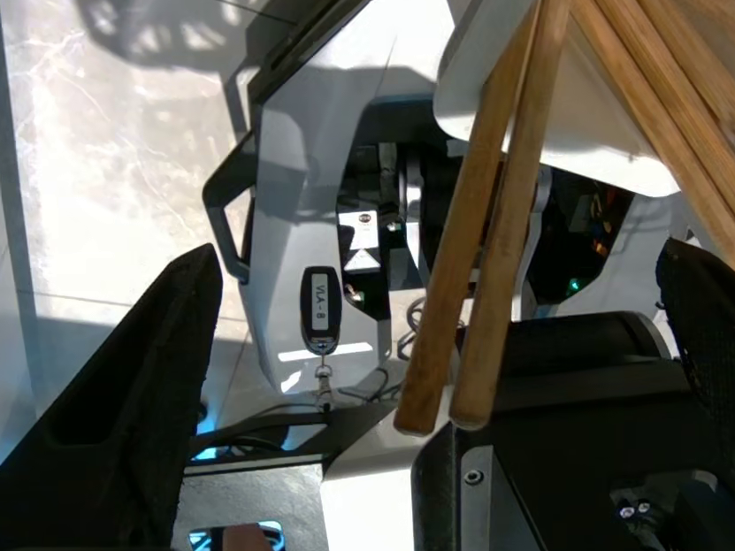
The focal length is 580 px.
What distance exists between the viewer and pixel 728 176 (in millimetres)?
130

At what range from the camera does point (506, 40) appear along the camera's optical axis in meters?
0.119

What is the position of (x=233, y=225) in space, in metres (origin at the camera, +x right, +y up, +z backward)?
(-0.154, 0.057, -0.677)

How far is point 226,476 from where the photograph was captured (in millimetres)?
330

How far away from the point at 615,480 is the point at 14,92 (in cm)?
81.6

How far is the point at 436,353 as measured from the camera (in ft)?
0.339

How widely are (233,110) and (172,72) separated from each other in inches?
3.36

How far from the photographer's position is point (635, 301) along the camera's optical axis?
2.422ft

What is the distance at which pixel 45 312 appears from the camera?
1093mm

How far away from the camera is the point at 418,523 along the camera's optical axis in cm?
33.9

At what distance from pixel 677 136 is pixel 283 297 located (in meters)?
0.578

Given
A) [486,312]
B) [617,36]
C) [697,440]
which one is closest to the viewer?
[486,312]

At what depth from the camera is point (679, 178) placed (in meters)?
0.139

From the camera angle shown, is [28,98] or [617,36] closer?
[617,36]

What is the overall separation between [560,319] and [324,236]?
0.895ft

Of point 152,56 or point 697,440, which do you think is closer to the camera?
point 697,440

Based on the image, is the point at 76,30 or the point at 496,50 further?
the point at 76,30

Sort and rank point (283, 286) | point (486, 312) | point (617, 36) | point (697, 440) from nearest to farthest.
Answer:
point (486, 312) → point (617, 36) → point (697, 440) → point (283, 286)

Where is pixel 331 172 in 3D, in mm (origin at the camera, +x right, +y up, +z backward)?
(-35, 99, -562)

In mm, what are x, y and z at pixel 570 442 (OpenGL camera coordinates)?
(118, -98, -325)

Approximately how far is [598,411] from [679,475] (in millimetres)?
57

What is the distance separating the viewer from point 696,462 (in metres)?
0.306

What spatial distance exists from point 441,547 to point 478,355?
302mm
